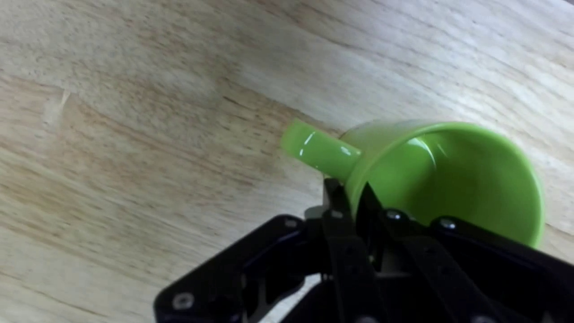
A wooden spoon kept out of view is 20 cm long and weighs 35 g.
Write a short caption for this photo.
A black robot gripper reaches a shiny green cup above a light wood-grain surface.
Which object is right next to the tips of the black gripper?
The green cup
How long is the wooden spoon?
The wooden spoon is 20 cm long.
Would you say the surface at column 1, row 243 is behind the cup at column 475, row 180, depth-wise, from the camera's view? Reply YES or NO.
YES
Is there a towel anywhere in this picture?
No, there isn't.
